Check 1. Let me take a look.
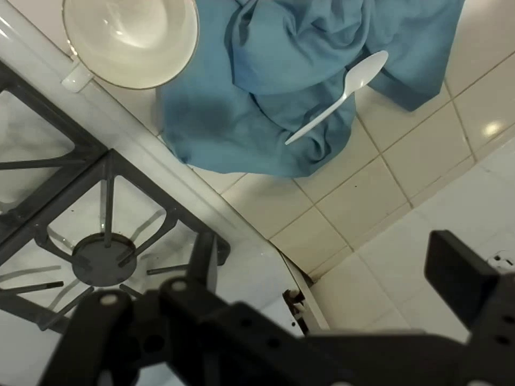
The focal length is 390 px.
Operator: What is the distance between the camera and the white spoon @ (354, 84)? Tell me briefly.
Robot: Roughly 41.4 cm.
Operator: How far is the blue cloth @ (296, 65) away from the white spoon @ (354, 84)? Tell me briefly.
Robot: Straight line: 8.5 cm.
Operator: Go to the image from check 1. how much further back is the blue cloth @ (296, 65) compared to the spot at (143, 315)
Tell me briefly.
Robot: Depth difference is 25.0 cm.
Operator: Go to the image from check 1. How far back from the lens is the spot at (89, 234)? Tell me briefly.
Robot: Maybe 50.0 cm.
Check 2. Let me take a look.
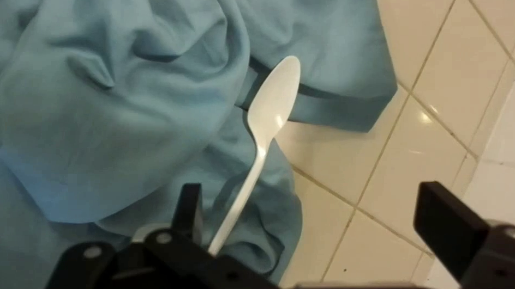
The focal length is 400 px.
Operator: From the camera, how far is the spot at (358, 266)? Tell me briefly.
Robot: I'd estimate 35.5 cm.
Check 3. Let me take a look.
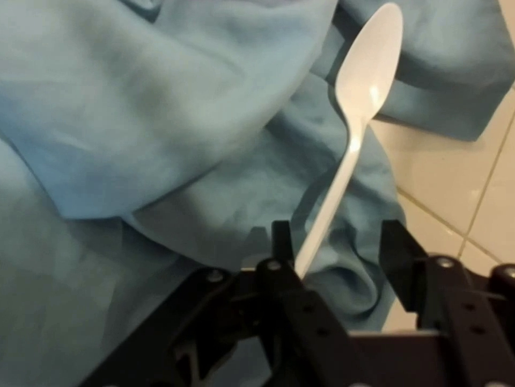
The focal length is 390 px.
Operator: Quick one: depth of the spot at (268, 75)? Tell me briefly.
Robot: About 12.4 cm.
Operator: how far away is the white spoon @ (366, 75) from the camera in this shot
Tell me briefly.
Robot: Maybe 16.6 cm.
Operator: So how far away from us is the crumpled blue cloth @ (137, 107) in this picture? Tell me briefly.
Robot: It's roughly 10.8 cm from the lens.
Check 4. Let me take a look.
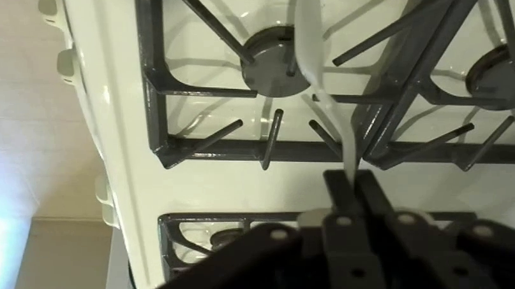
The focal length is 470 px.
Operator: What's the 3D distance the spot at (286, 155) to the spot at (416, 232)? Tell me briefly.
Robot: They're about 38.3 cm apart.
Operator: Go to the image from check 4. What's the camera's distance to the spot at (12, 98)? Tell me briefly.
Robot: Roughly 178.0 cm from the viewpoint.
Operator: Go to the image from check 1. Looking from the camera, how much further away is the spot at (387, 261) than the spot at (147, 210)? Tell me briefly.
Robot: I'd say 8.3 cm.
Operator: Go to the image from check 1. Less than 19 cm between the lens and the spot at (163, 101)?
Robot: nope
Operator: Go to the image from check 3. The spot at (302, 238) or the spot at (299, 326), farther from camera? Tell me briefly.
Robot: Probably the spot at (302, 238).
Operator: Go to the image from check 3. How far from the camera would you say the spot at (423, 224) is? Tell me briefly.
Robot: That's 24.3 cm.
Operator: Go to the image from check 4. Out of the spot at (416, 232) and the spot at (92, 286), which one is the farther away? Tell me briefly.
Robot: The spot at (92, 286) is more distant.
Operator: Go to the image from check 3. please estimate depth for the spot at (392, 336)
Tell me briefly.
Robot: Its depth is about 9.5 cm.
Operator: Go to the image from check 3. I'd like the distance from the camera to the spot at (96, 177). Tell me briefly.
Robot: Its depth is about 11.3 cm.
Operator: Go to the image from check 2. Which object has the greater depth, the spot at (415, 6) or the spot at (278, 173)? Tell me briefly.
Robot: I'd go with the spot at (415, 6).
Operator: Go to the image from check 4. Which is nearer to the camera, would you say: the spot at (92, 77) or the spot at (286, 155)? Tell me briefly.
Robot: The spot at (92, 77), by the look of it.
